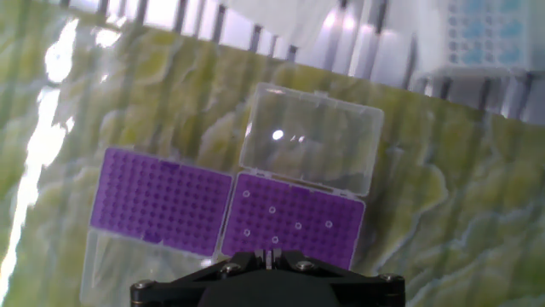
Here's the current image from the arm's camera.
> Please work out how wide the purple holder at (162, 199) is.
7.9 cm
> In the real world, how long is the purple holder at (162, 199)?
12.0 cm
